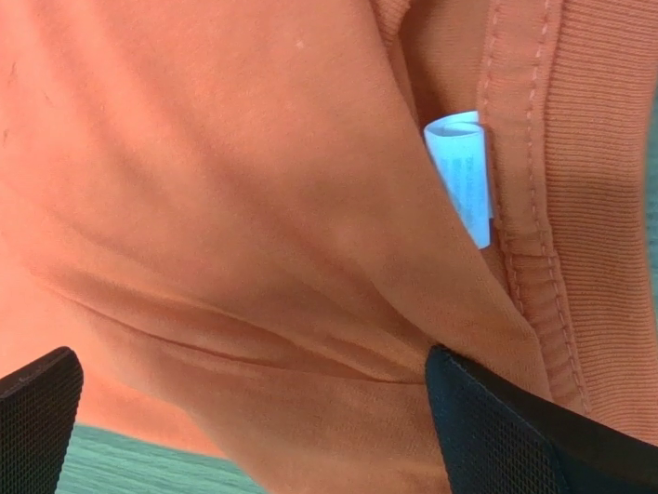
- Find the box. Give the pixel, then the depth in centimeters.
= Not in view
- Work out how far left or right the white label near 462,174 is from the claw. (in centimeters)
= 4.4 right
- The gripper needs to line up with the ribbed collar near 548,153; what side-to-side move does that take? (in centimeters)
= 5.9 right
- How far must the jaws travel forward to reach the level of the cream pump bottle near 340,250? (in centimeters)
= Cream pump bottle not visible
